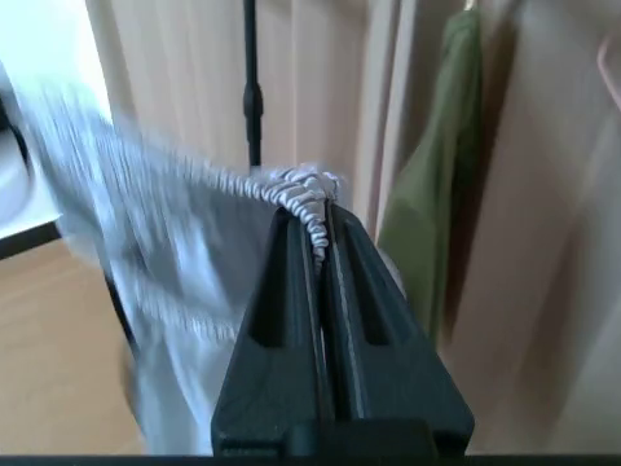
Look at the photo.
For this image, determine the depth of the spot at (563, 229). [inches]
22.6in.
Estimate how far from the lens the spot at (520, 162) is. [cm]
56.5cm.
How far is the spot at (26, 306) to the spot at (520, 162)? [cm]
159.9cm.
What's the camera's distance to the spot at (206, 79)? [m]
0.907m.
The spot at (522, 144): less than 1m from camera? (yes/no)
Yes.
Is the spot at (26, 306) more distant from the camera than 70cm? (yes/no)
Yes.
